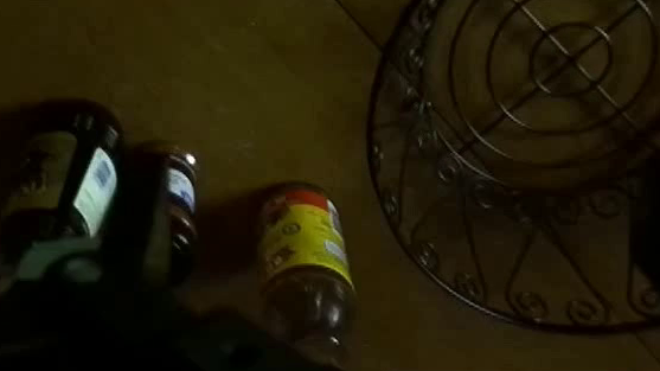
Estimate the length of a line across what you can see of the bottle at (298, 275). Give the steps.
Actual size ~ 5.6 cm
Edges: (260, 280), (349, 270)
Apparent size = sqrt((349 - 260)**2 + (280 - 270)**2) = 90 px
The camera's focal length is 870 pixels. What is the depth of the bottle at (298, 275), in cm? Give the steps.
Distance = focal length * actual size / apparent size = 870 * 5.6 / 90 = 54.1 cm
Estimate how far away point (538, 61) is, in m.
0.59
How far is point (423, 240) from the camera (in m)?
0.65
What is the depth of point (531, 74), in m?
0.60
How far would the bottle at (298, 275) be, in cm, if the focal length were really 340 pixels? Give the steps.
Distance = focal length * actual size / apparent size = 340 * 5.6 / 90 = 21.2 cm
